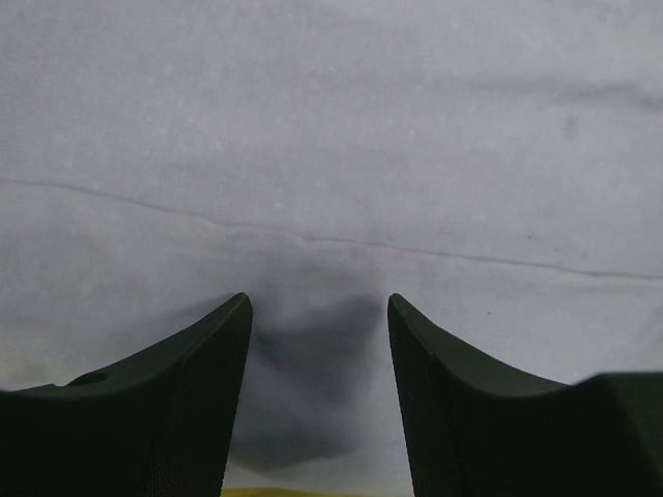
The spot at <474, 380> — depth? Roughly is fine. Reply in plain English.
Measured from the camera, the spot at <474, 380> is 3 in away.
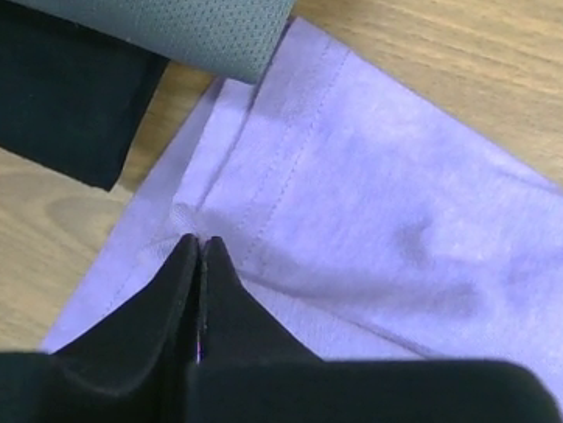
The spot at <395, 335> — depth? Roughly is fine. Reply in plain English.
Measured from the camera, the spot at <395, 335> is 8 in away.
